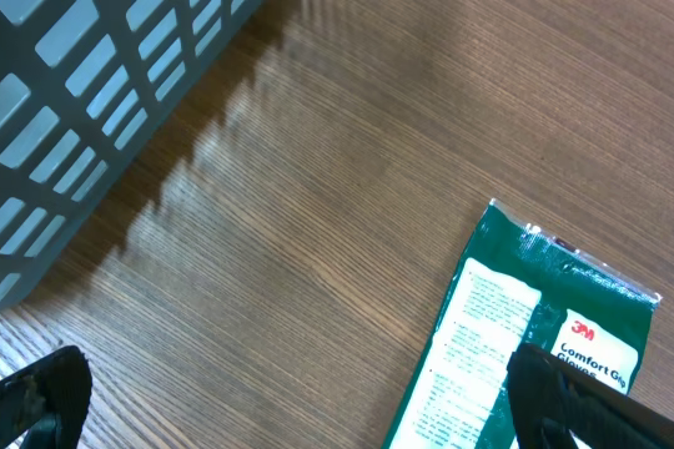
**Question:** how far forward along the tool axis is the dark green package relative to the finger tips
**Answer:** 14.9 centimeters.

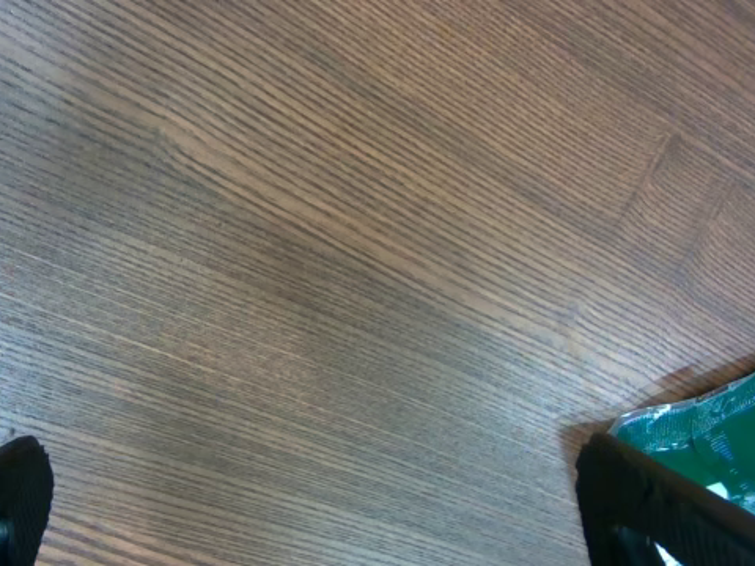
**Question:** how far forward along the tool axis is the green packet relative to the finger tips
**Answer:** 9.5 centimeters.

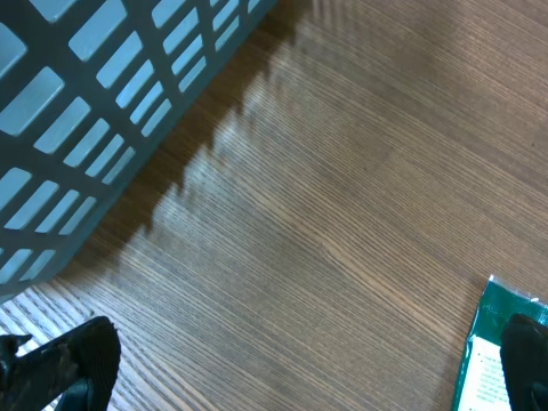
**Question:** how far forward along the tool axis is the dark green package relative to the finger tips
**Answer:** 9.9 centimeters.

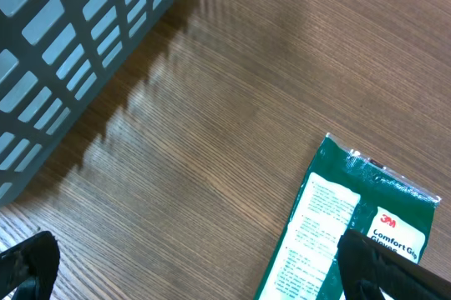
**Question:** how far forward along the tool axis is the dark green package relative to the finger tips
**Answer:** 14.9 centimeters.

